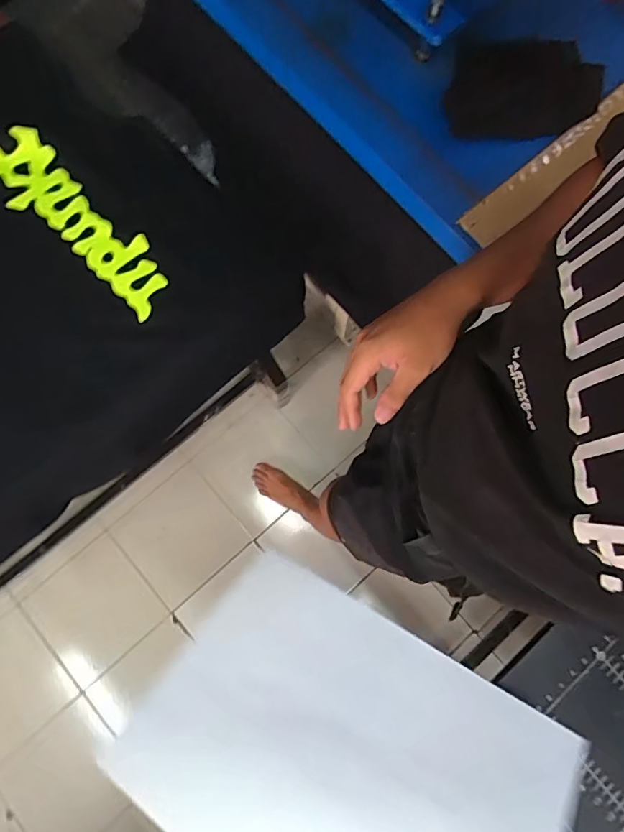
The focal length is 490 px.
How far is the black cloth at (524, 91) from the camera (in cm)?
57.2
